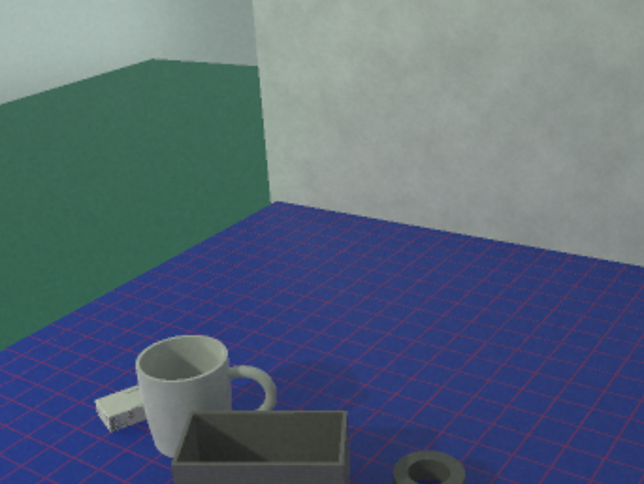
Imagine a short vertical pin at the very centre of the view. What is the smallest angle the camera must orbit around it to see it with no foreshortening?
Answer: 23°.
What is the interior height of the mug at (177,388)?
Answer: 7.4 centimetres.
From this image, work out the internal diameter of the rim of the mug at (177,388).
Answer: 7.1 centimetres.
